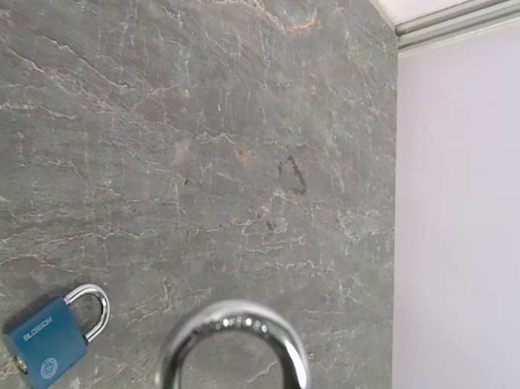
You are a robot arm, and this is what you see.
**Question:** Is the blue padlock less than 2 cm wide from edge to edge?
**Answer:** No.

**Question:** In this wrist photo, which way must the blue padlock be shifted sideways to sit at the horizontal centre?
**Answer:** Right.

